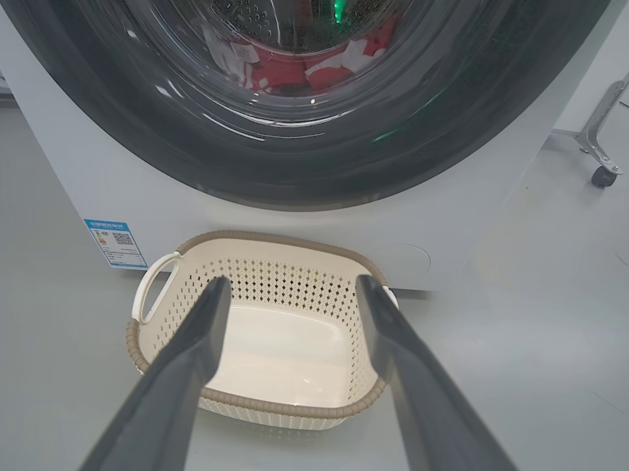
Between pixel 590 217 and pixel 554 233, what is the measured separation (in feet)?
0.457

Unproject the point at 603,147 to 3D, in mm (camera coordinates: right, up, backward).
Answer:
(891, 272, -1012)

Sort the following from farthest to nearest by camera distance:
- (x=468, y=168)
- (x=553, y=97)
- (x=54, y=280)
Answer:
(x=54, y=280) → (x=468, y=168) → (x=553, y=97)

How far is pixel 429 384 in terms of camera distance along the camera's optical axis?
0.064 meters

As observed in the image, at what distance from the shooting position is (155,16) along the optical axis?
0.867ft

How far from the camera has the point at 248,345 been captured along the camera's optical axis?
44.0cm

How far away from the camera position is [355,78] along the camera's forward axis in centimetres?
30.4

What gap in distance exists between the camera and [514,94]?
0.254 metres

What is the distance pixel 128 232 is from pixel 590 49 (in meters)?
0.527

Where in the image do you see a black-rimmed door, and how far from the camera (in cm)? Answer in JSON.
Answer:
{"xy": [288, 164], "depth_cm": 30.6}

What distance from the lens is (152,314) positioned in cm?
33.8

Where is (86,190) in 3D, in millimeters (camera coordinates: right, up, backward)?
(-281, 55, -372)

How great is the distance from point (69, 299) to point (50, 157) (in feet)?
0.779

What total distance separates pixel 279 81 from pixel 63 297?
45.3 cm

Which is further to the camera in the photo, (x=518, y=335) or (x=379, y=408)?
(x=518, y=335)

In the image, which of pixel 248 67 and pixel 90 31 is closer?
pixel 90 31

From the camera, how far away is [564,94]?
0.291m

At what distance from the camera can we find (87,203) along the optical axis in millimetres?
386
